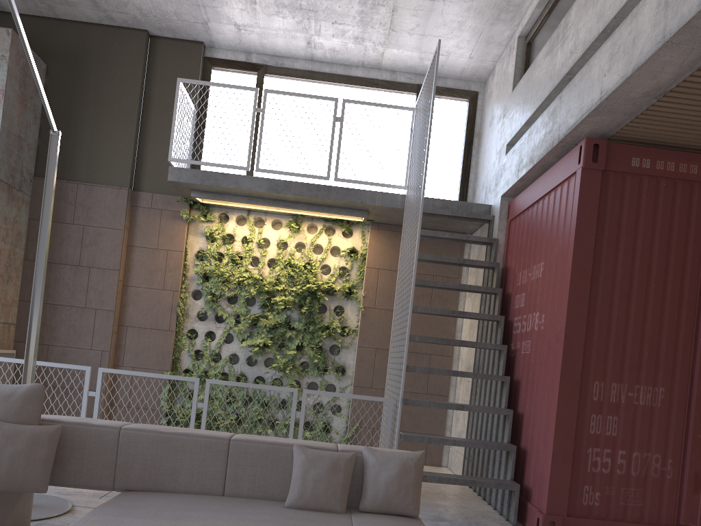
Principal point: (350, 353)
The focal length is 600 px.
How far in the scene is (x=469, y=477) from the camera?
197 inches

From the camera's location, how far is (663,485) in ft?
15.2

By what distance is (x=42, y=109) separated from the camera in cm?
738

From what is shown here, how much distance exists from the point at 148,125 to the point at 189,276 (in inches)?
76.4

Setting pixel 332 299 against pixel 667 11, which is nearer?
pixel 667 11

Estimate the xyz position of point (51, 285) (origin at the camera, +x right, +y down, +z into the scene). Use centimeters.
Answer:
(-366, -83, 735)

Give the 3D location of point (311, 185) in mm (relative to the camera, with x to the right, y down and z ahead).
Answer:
(-435, -1883, 6749)

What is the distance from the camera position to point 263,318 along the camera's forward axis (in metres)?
7.67

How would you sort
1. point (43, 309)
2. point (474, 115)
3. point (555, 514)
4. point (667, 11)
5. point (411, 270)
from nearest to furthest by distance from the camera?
point (667, 11) → point (555, 514) → point (411, 270) → point (43, 309) → point (474, 115)

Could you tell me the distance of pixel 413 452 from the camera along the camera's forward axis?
11.2 feet

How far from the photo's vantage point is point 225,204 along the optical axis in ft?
24.2

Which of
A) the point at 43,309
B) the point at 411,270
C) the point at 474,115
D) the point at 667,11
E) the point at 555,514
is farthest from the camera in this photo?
the point at 474,115

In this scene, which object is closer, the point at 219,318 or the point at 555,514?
the point at 555,514

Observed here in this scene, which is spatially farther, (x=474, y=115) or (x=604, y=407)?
(x=474, y=115)

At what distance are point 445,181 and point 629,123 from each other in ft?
11.8

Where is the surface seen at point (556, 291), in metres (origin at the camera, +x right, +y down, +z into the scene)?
(1.67, -0.50, 4.88)

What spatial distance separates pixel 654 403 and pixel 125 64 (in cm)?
705

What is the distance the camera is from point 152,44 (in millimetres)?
7557

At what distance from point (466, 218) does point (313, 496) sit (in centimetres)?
450

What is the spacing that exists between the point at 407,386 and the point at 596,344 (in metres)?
3.24

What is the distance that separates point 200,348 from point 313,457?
4692 mm

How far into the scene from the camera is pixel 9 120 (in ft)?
22.0

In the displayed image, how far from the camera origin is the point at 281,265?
7.67 metres
